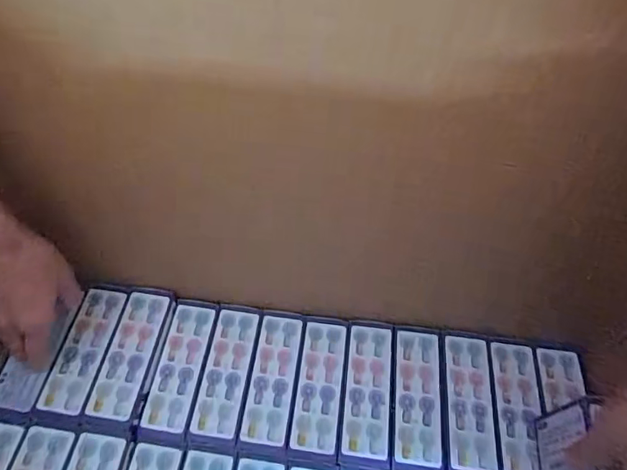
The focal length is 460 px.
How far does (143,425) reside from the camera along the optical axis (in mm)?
415

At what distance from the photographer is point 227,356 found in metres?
0.454

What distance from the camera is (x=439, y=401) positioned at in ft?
1.422

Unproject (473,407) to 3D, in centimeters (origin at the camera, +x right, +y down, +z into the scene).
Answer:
(15.0, 16.3, 43.3)

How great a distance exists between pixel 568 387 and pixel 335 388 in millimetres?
226

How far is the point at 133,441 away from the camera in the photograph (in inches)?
16.00

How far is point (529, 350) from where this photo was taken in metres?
0.467

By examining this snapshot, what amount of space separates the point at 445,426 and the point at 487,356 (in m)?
0.084

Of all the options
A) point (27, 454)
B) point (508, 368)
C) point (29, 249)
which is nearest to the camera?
point (29, 249)

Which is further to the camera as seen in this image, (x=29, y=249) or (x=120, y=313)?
(x=120, y=313)

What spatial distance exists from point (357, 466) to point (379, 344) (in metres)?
0.114

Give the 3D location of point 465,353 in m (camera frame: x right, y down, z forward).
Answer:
(0.151, 0.118, 0.459)

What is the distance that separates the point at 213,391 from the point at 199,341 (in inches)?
2.09

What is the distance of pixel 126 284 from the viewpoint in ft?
1.574

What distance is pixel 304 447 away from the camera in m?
0.413

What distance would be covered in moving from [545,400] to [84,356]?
442 millimetres

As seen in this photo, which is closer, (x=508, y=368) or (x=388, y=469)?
(x=388, y=469)

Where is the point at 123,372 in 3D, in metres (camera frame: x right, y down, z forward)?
(-0.179, 0.130, 0.428)

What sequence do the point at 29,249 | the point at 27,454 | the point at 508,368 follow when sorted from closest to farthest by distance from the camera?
the point at 29,249 → the point at 27,454 → the point at 508,368

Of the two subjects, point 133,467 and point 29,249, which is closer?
point 29,249

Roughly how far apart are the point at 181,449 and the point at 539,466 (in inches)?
12.35

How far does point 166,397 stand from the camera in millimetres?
431

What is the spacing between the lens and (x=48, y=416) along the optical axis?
404mm
